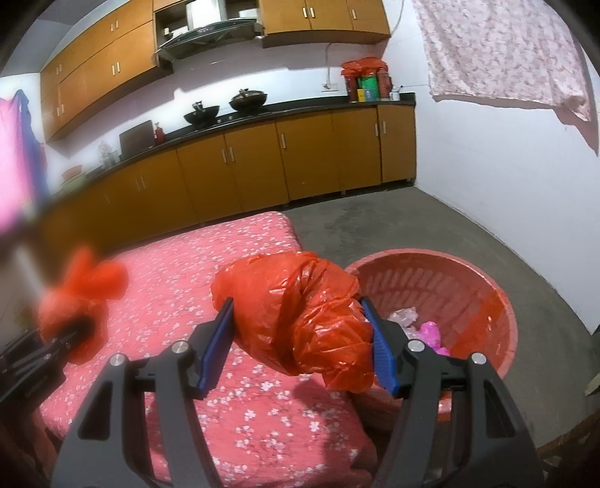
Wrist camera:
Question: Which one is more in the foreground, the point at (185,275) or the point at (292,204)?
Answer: The point at (185,275).

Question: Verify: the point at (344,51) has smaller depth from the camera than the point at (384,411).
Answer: Nope.

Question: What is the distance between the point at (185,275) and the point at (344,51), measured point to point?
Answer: Approximately 2.359 metres.

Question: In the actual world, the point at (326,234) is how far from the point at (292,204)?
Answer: Approximately 0.569 metres.

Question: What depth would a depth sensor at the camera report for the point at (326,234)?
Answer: Approximately 1.413 metres.

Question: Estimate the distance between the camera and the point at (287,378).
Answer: Approximately 0.210 metres.

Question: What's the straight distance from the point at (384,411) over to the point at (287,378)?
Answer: Approximately 0.106 metres.

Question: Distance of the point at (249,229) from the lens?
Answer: Approximately 0.511 metres.

